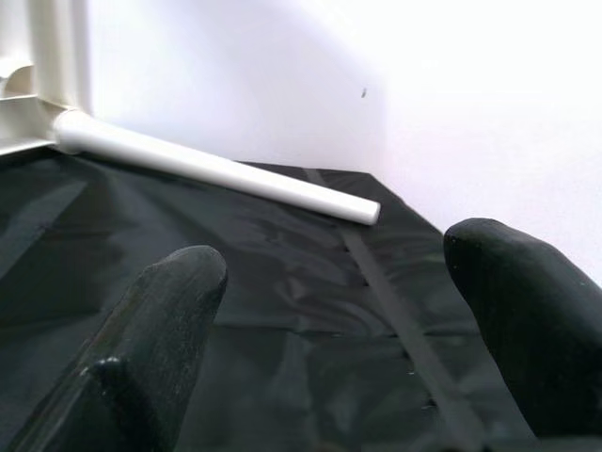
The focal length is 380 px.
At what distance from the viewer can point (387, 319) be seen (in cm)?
26.2

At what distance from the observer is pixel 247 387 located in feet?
0.584

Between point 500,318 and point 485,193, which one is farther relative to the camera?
point 485,193

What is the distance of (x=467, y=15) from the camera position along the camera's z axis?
48.7 centimetres

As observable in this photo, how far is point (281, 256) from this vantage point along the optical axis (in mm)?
321

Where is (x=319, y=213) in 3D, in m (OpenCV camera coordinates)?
(0.019, -0.010, 0.432)

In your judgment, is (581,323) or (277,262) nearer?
(581,323)

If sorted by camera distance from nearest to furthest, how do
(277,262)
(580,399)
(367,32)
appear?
(580,399), (277,262), (367,32)

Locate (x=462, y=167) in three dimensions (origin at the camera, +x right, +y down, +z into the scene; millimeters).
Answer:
(242, -83, 576)

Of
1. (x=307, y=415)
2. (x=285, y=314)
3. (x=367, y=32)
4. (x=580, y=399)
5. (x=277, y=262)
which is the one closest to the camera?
(x=580, y=399)

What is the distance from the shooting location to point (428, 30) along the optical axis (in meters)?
0.492

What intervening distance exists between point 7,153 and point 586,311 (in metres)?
0.457

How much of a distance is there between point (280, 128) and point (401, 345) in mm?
365

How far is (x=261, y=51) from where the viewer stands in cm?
48.0

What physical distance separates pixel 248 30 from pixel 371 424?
45.0 centimetres

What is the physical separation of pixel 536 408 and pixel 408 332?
0.618 feet

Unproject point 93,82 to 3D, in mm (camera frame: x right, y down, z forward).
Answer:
(-259, -173, 472)

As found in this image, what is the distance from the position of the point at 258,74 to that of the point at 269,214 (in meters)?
0.203

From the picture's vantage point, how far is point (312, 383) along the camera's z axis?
0.190 m

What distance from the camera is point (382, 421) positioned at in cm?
17.8

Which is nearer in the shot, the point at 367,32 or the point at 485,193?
the point at 367,32

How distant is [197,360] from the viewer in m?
0.081

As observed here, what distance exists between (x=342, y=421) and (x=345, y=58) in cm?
44.2
